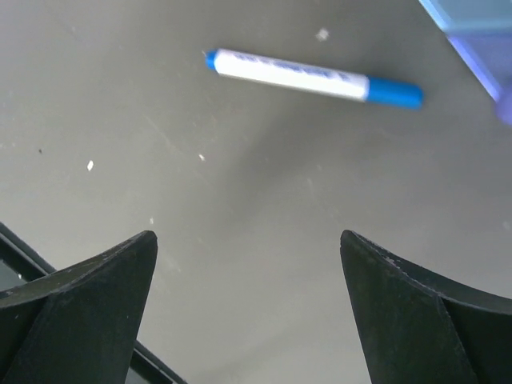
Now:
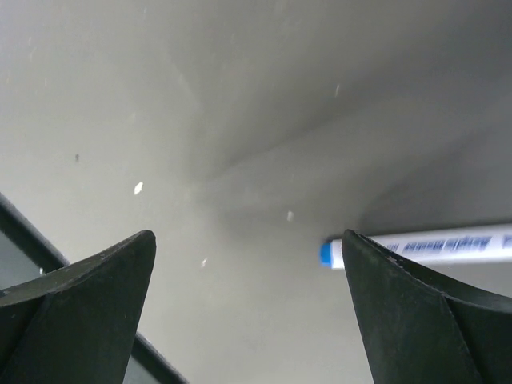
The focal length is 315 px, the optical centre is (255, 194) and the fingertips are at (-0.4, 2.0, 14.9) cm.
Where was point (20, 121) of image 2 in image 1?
out of view
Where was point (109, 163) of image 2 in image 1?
[64, 150]
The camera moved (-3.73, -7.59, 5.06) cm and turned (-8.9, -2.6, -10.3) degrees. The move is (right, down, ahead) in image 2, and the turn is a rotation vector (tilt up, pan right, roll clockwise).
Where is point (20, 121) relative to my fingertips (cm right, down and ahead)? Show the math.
In image 1: out of view, so can't triangulate
Depth by eye ≈ 18.3 cm
Right of the camera ≈ -13.9 cm
Down from the camera ≈ -4.3 cm
From the fingertips = (right, down, depth) − fingertips = (-13.9, -4.3, 18.3) − (-0.4, 2.0, 14.9) = (-13.5, -6.3, 3.4) cm
Between the fingers? no
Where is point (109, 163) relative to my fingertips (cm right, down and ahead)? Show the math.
In image 1: (64, 150)
Lens distortion: small
Corrected for the turn = (64, 150) rotated by (8.9, 2.6, 10.3) degrees = (91, 67)
Shift in y = 67 − 163 = -96 px
Pixels from centre = 67 − 194 = -127 px
Depth = (focal length × move down − pixels from centre × move ahead) / shift = (315 × (-7.59) − (-127) × 5.06) / (-96) = (-2390.85 − (-642.62)) / (-96) = -1748.23 / (-96) = 18.2 cm
Right of the camera ≈ -8.6 cm
Down from the camera ≈ -1.8 cm
From the fingertips = (right, down, depth) − fingertips = (-8.6, -1.8, 18.2) − (-0.4, 2.0, 14.9) = (-8.2, -3.8, 3.3) cm
Between the fingers? no
